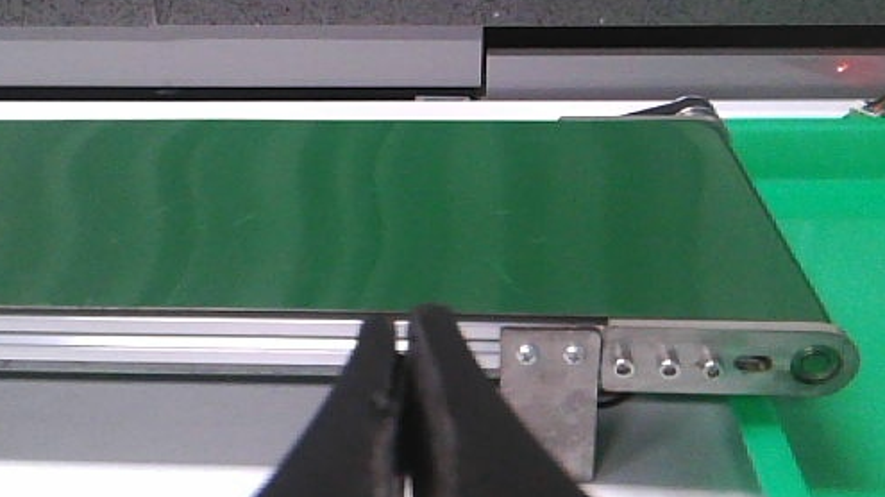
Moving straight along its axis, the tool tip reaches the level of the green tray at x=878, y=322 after 9.4 inches.
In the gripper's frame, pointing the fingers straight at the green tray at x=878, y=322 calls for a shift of 8.1 inches right and 5.5 inches down.
